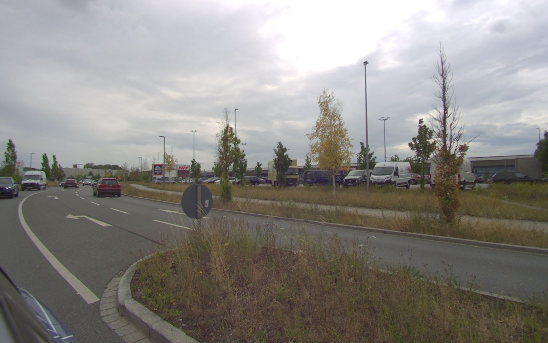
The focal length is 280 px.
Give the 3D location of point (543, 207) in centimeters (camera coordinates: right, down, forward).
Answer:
(1159, 154, 1208)

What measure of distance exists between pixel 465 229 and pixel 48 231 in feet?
37.5

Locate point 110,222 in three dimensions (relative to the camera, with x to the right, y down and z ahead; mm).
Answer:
(-5550, 1743, 9897)

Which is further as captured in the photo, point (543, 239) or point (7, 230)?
point (7, 230)

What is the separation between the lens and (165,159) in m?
44.2

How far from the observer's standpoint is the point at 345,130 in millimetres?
18938

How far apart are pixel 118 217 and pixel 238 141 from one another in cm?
738

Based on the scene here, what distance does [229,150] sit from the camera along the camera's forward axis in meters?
16.5

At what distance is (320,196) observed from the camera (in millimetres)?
19528

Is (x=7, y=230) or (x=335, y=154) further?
(x=335, y=154)

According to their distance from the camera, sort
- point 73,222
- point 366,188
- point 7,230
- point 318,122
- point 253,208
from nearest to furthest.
point 7,230, point 73,222, point 253,208, point 318,122, point 366,188

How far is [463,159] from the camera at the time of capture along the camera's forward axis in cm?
843

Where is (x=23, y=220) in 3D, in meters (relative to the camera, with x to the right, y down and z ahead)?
(-8.99, 1.77, 10.40)

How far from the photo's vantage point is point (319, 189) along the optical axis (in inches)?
1047

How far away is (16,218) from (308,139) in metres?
15.8

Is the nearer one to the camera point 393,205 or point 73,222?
point 73,222

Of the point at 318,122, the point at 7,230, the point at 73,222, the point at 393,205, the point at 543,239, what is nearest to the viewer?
the point at 543,239

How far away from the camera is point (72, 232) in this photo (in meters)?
7.80

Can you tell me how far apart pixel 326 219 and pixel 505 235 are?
4949 mm

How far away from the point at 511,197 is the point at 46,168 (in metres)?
74.7

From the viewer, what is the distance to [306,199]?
17476mm

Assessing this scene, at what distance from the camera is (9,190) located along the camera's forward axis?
22325 mm

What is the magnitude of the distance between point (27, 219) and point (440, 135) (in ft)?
49.2
